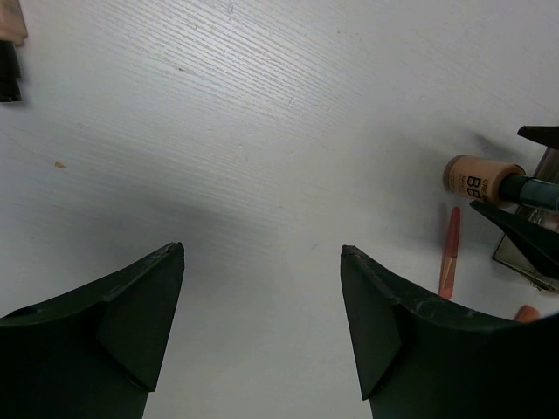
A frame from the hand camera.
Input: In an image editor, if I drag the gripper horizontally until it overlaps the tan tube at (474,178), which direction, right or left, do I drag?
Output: right
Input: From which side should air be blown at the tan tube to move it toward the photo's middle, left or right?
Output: right
